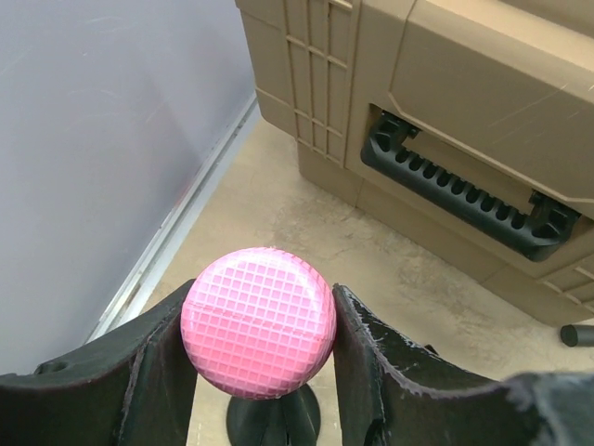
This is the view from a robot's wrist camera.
**Question:** Give the depth of the surface at x=200, y=154 relative to the camera. Answer in mm. Roughly is fine.
**Answer:** 657

**Question:** Between the surface at x=50, y=80 and the surface at x=223, y=295, how far is it in mm? Roughly is fine.
**Answer:** 364

**Question:** Could you estimate how far the surface at x=163, y=51 is from the camera in mm? Roughly is fine.
**Answer:** 493

**Question:** Is the surface at x=403, y=96 set back farther from the camera than the surface at x=432, y=311?
**Answer:** no

**Question:** Depth to the surface at x=222, y=319, please. Answer in mm. Roughly is fine.
**Answer:** 108

